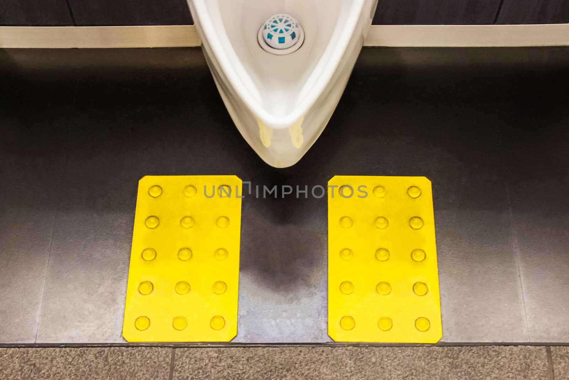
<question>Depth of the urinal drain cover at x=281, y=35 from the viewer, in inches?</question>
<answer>About 44.8 inches from the camera.</answer>
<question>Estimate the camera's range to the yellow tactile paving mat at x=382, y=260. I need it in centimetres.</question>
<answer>130.4 centimetres from the camera.</answer>
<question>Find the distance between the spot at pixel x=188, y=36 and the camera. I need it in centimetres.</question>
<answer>Roughly 147.0 centimetres.</answer>
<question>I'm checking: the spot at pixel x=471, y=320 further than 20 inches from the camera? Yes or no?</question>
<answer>yes</answer>
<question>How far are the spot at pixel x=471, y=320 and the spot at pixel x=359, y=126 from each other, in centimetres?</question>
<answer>About 43.9 centimetres.</answer>
